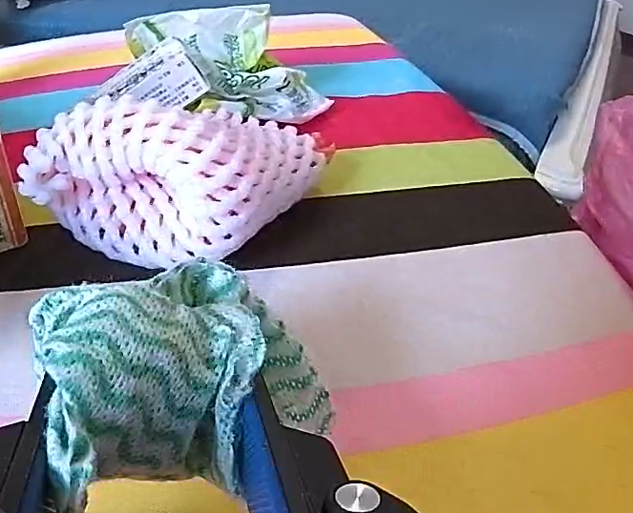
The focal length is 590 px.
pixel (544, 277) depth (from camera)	223 mm
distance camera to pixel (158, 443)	102 mm
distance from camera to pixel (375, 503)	79 mm
